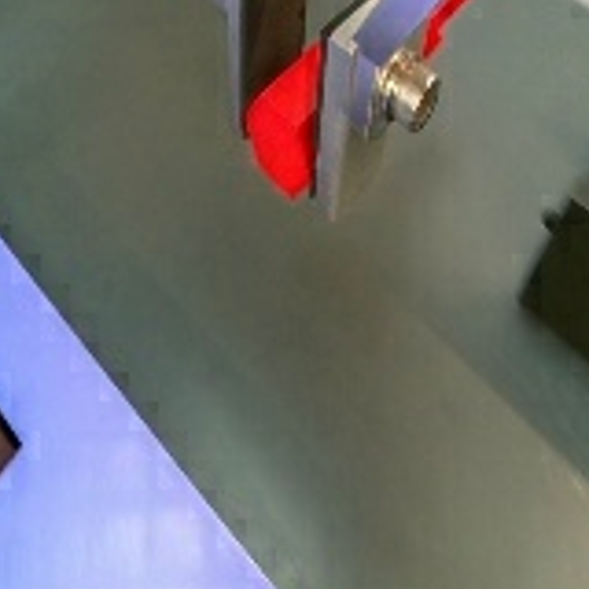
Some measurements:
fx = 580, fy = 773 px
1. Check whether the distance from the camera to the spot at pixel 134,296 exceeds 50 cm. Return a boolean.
False
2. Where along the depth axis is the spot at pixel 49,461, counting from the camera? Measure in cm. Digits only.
14
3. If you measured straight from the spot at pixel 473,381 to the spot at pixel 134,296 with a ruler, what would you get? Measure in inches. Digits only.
5
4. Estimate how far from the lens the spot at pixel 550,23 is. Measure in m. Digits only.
0.26
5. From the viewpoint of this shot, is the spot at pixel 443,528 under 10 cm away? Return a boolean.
False
